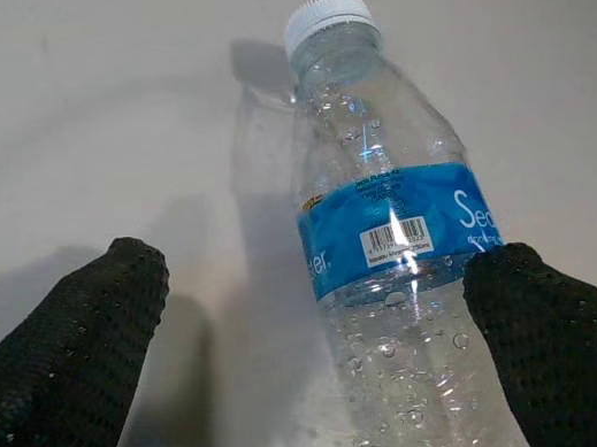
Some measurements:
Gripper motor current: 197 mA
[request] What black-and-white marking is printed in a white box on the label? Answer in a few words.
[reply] A barcode
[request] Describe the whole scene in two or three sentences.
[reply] A clear plastic bottle with a blue label lies on a plain, pale surface. Two dark, textured gripper fingers reach in from the left and right edges, with the right one overlapping the bottle. Soft shadows fall on the surface to the left of the bottle.
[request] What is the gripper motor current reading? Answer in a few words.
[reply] 197 mA
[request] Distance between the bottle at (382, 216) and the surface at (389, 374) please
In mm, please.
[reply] 37
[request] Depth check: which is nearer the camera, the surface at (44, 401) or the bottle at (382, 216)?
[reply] surface at (44, 401)
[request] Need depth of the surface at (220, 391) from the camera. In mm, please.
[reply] 125
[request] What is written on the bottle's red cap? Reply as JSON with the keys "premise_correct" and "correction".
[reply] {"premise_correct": false, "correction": "The bottle's cap is white, not red."}
